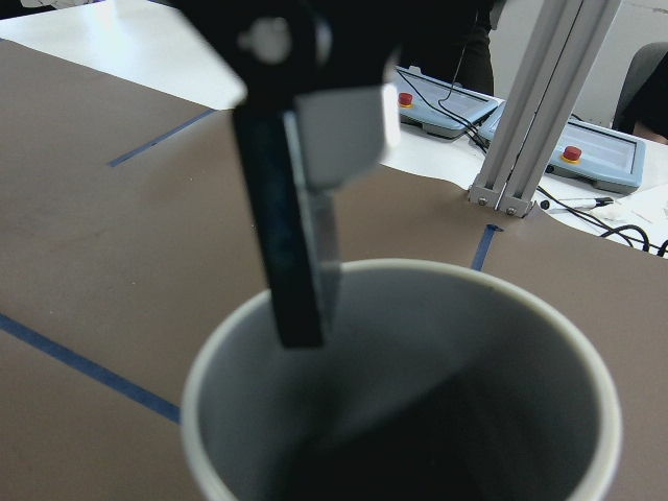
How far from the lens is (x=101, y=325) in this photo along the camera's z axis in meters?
0.359

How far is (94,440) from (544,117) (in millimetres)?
467

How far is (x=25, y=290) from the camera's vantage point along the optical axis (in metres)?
0.376

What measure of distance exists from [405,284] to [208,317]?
10.80 inches

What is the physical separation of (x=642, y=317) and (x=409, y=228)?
0.233 metres

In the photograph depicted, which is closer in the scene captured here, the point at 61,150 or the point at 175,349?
the point at 175,349

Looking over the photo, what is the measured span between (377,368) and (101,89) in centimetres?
68.9

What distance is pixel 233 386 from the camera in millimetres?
114

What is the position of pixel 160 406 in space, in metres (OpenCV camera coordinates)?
(-0.114, 0.103, 0.314)

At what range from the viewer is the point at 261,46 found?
0.270 ft

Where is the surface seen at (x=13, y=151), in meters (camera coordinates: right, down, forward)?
(-0.355, -0.107, 0.529)

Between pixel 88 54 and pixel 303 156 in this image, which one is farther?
pixel 88 54

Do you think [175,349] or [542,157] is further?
[542,157]

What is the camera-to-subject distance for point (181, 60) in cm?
109.0

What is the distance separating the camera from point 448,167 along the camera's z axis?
848mm

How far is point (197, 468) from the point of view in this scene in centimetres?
8.9

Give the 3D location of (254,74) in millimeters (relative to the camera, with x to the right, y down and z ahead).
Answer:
(-14, -31, 85)

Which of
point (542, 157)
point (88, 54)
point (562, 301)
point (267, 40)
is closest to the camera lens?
point (267, 40)

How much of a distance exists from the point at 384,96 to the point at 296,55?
0.017 meters

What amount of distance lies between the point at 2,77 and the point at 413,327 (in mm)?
766

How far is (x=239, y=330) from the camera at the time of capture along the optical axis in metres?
0.115

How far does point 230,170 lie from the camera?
0.556 m

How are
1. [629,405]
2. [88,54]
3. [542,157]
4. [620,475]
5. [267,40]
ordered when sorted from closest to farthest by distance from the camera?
[267,40], [620,475], [629,405], [542,157], [88,54]
